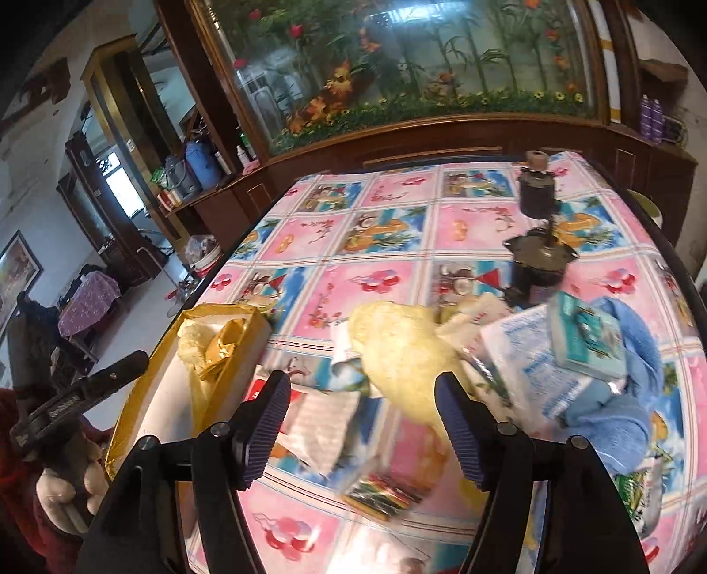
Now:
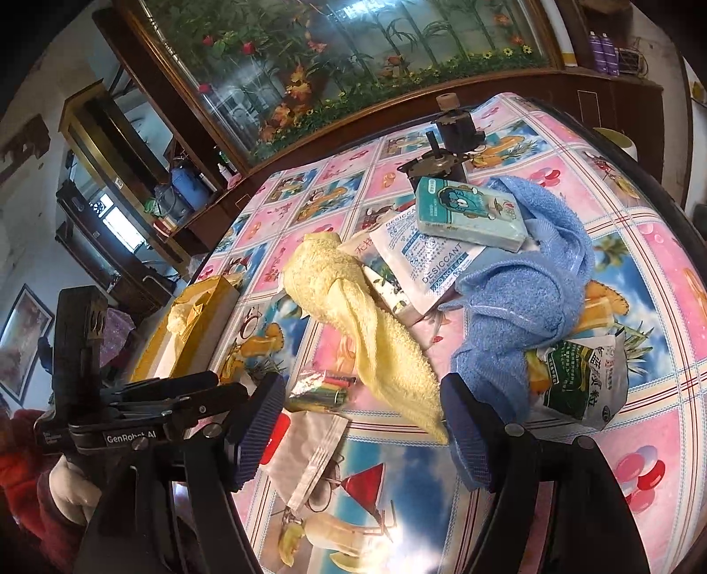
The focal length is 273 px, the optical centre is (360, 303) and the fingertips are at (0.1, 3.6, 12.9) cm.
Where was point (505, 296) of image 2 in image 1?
[613, 444]
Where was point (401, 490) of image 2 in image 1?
out of view
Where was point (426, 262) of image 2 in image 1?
[549, 390]
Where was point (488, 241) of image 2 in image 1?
[600, 376]
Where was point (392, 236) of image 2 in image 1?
[514, 347]
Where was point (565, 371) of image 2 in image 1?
[625, 495]
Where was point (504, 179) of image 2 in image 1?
[617, 306]
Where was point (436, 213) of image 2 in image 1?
[578, 351]
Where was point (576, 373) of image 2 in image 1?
[632, 496]
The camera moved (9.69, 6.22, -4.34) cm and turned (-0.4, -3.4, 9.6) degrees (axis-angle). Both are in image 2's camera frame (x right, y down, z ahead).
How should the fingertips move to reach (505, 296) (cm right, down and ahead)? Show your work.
In image 1: (613, 444)
Lens distortion: too large to triangulate
Estimated depth ~ 12.8 cm
Right of the camera ~ 7.6 cm
Down from the camera ~ -0.4 cm
From the fingertips = (right, down, depth) - fingertips = (7.6, -0.4, 12.8) - (0.1, 3.6, 12.9) = (7.5, -4.0, -0.1) cm
Would closing now pinch that exact spot? no
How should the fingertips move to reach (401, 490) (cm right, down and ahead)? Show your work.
In image 1: out of view, so can't triangulate
Estimated depth ~ 13.4 cm
Right of the camera ~ 2.4 cm
Down from the camera ~ 11.2 cm
From the fingertips = (right, down, depth) - fingertips = (2.4, 11.2, 13.4) - (0.1, 3.6, 12.9) = (2.3, 7.6, 0.5) cm
Would closing now pinch that exact spot? no
